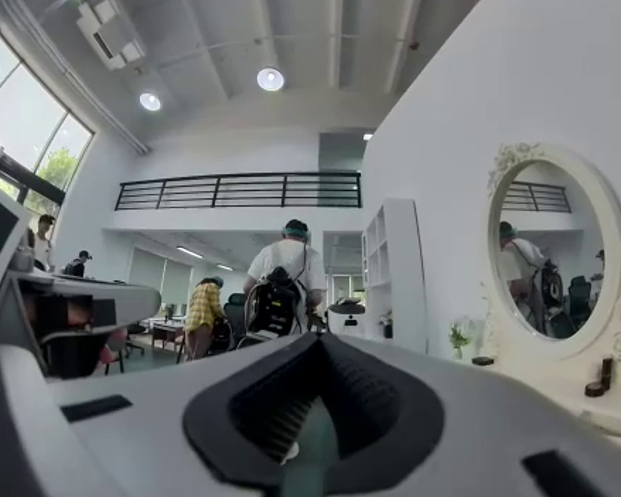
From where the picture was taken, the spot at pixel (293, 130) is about 4.88 m away.
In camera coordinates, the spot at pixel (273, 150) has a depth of 4.74 m.
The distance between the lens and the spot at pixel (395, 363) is 0.08 m.
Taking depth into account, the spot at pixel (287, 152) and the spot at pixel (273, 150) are 0.35 m apart.
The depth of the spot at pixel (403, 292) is 1.39 m.
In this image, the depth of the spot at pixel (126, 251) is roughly 5.14 m.
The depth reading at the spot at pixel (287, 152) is 4.71 m.
